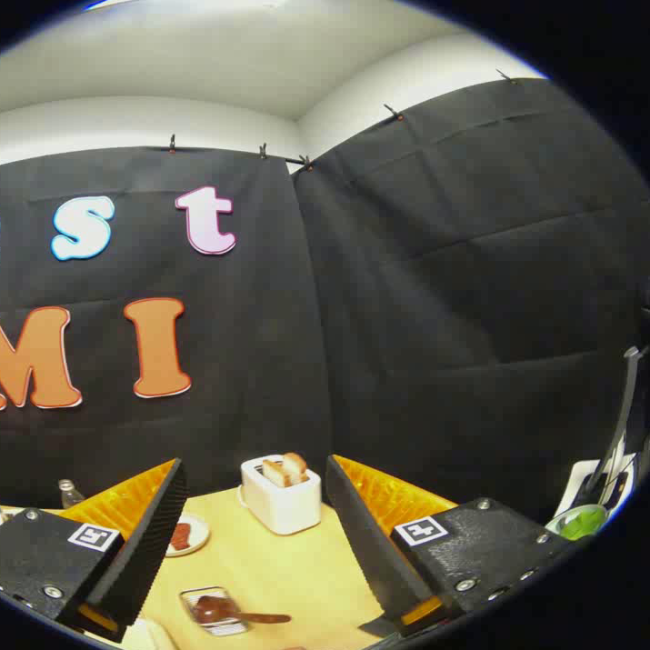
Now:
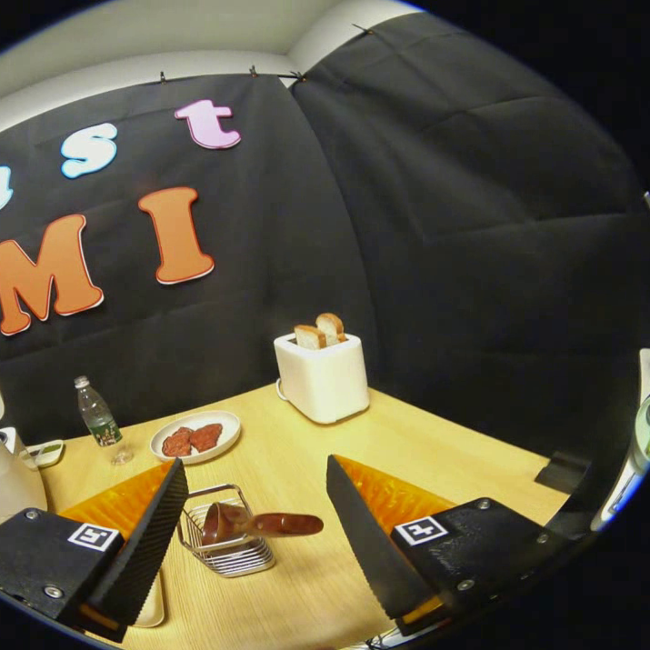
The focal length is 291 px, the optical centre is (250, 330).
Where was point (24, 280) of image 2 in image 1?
[1, 363]
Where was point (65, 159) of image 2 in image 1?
[56, 233]
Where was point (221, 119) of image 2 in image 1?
[220, 216]
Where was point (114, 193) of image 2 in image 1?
[101, 290]
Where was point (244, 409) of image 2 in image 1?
[209, 512]
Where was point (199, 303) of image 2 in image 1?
[172, 417]
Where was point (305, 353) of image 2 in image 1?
[271, 488]
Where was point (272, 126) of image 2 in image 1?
[268, 231]
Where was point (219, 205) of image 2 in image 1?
[203, 321]
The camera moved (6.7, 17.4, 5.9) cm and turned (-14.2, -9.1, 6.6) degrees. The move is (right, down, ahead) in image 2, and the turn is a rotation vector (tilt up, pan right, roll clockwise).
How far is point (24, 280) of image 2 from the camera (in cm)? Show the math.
Match in image 1: (1, 363)
Lens distortion: too large to triangulate
Depth by eye ~ 61.9 cm
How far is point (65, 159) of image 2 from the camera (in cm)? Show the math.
Match in image 1: (56, 233)
Lens distortion: too large to triangulate
Depth by eye ~ 58.2 cm
